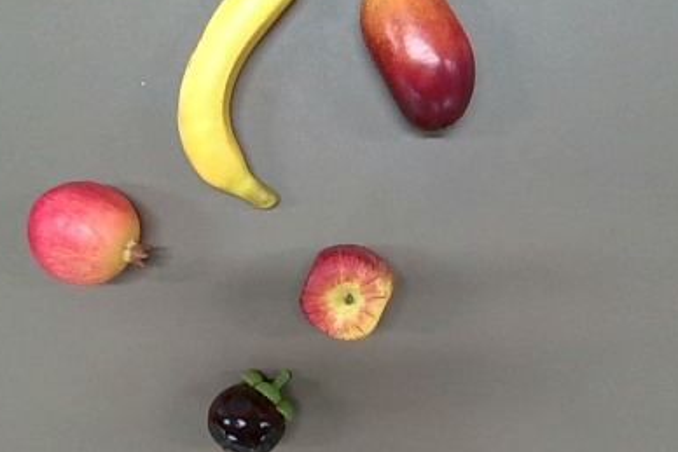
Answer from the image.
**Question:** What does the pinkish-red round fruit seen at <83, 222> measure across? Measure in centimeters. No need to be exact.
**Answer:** About 8 centimeters across.

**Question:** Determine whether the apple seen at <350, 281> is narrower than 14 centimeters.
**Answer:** Yep.

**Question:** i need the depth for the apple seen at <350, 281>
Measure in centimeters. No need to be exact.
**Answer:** Roughly 48 centimeters from the viewpoint.

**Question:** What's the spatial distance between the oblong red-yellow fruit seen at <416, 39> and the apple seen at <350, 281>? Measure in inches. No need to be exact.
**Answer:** Estimated: 7 inches.

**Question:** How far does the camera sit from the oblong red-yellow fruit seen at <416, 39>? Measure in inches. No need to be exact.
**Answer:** About 18 inches.

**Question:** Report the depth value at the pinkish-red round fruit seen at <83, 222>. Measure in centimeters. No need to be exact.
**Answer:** Roughly 47 centimeters from the viewpoint.

